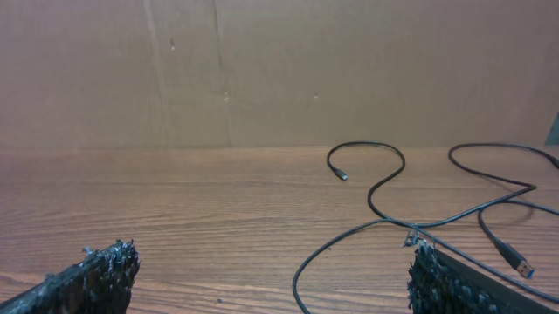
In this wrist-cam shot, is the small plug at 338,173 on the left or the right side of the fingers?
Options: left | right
right
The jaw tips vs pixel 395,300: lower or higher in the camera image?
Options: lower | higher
higher
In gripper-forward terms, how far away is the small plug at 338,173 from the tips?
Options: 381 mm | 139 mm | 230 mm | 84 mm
381 mm
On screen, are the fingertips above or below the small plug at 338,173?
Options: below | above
below
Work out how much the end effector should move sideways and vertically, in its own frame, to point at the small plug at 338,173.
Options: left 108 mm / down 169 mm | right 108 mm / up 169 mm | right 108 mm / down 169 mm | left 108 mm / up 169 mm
right 108 mm / down 169 mm
